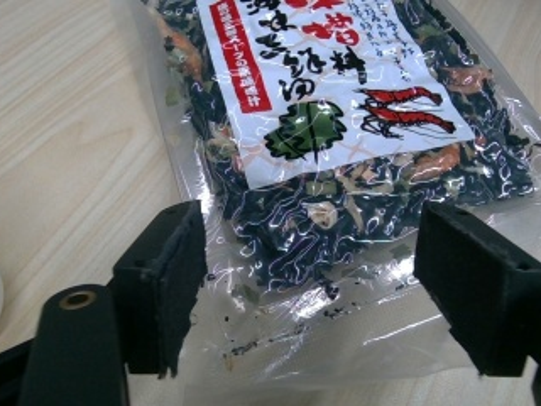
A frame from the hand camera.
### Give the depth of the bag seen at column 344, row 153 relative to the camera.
The bag seen at column 344, row 153 sits about 14.8 cm away.

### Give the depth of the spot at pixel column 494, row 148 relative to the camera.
The spot at pixel column 494, row 148 sits about 15.6 cm away.

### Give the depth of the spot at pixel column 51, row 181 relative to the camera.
The spot at pixel column 51, row 181 sits about 15.8 cm away.

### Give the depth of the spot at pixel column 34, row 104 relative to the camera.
The spot at pixel column 34, row 104 sits about 17.6 cm away.

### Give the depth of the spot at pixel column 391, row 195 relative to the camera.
The spot at pixel column 391, row 195 sits about 14.3 cm away.

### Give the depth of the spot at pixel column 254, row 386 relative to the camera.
The spot at pixel column 254, row 386 sits about 12.5 cm away.

